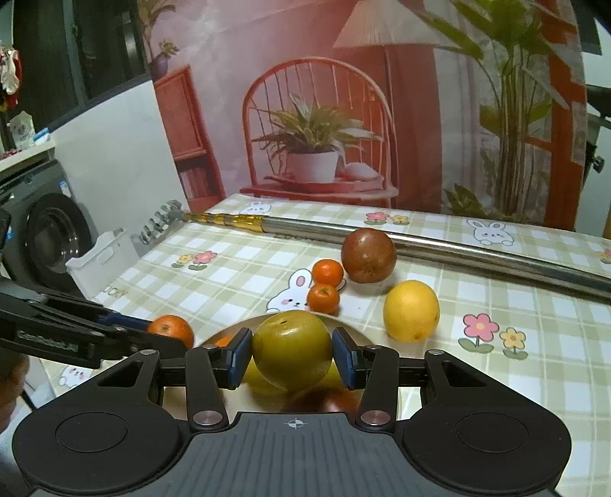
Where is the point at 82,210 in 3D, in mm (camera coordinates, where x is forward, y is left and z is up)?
(1241, 1159, 314)

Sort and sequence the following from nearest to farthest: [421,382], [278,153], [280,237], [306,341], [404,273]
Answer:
[421,382] < [306,341] < [404,273] < [280,237] < [278,153]

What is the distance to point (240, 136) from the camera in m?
0.741

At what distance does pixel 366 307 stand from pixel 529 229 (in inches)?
13.48

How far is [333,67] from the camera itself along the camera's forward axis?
529mm

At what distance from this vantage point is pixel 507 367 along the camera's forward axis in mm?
195

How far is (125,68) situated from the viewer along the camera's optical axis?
4.031 ft

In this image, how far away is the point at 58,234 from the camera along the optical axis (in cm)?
108.8

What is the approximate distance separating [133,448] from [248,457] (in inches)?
0.91

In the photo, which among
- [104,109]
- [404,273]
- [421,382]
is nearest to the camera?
[421,382]

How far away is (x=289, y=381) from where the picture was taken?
0.427 ft

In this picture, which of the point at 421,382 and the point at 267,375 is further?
the point at 267,375

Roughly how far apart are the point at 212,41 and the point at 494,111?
2.378 feet

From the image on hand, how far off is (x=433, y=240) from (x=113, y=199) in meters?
1.496

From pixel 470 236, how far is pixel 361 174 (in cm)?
36.3

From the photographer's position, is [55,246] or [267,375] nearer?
[267,375]

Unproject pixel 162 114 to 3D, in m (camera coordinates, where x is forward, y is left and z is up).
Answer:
(0.787, 0.438, 0.513)

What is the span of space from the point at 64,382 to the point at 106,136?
51.86 inches

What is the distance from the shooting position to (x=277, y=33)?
518mm

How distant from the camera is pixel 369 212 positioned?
49.7 cm

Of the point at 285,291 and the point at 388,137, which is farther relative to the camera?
the point at 388,137

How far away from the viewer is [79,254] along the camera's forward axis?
45.32 inches

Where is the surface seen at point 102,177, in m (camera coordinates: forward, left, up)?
(1.196, 0.993, 0.467)
